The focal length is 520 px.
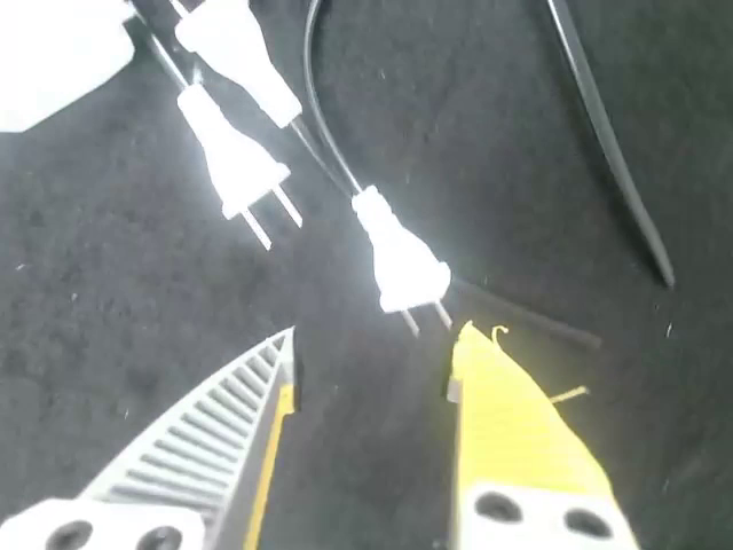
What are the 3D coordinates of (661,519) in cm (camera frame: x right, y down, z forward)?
(11.9, 9.8, 20.2)

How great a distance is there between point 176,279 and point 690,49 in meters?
0.17

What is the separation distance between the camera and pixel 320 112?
0.15 meters

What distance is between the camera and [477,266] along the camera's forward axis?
16.7 cm

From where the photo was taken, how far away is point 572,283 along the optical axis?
6.71 inches

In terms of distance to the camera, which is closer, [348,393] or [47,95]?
[47,95]

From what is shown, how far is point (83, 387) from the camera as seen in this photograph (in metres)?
0.19

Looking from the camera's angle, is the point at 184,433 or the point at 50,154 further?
the point at 50,154

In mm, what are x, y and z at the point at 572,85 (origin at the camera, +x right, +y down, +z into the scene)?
(64, -53, 153)

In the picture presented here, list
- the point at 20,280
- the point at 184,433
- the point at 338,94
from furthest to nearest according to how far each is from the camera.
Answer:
the point at 20,280 > the point at 338,94 > the point at 184,433

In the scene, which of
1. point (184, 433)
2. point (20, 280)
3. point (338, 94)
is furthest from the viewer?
point (20, 280)

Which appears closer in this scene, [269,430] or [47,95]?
[269,430]

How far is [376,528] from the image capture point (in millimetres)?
198

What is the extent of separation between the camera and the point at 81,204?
167 millimetres

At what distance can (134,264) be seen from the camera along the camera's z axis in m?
0.17

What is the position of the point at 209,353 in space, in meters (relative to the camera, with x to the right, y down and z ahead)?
(-0.049, 0.029, 0.176)

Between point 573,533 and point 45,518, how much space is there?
0.07 m

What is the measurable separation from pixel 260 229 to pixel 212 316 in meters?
0.03

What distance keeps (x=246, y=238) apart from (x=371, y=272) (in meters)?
0.04

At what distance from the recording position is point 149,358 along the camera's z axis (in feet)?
0.59

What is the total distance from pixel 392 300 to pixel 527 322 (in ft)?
0.15

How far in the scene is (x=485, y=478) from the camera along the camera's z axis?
80 mm

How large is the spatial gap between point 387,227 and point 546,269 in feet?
0.18
